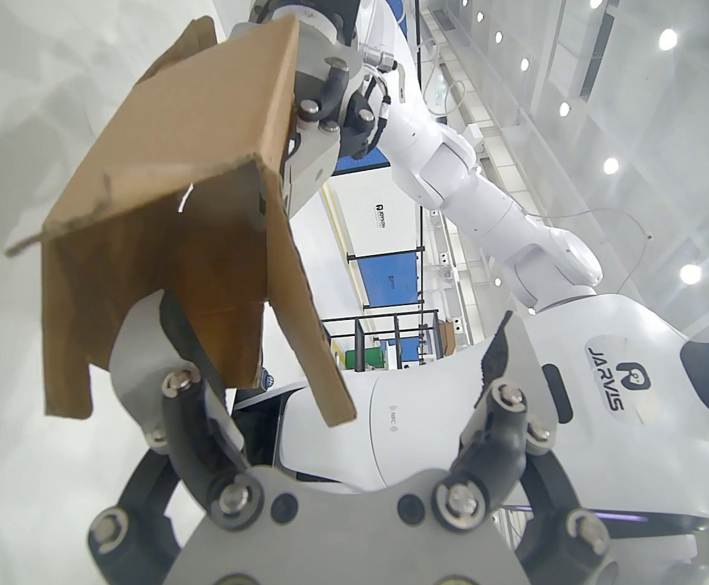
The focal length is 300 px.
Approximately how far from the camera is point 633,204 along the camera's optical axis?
11.477ft

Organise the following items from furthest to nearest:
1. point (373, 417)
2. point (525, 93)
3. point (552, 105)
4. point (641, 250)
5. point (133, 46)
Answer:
point (525, 93) → point (552, 105) → point (641, 250) → point (373, 417) → point (133, 46)

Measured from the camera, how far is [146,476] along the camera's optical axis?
0.240 feet

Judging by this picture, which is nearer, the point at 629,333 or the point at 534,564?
the point at 534,564

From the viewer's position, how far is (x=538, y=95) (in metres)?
4.55

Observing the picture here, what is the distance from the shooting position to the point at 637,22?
2865mm

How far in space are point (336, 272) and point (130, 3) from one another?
133.58 inches

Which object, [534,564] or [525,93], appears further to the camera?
[525,93]

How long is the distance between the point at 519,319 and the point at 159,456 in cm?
12.5

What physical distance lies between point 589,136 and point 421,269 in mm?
2929

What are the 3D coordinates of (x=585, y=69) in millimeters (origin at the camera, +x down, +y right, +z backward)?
(-2967, 3076, -3736)

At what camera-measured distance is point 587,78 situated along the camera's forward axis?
3.79m

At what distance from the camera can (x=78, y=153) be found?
0.667 ft

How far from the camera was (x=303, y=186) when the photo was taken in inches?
4.81

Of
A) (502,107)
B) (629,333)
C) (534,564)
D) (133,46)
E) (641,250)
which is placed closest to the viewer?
(534,564)

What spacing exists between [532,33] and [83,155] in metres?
6.34

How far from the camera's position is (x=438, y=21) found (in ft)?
18.72

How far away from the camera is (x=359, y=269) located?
13.555 feet

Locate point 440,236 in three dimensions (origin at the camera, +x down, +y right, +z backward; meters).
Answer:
(-1.018, 1.580, -5.462)

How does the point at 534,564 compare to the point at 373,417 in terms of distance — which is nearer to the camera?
the point at 534,564

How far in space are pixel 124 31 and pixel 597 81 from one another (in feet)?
17.35

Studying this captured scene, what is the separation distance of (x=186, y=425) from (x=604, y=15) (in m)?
5.50

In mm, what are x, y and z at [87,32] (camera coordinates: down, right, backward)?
(-207, -211, -210)
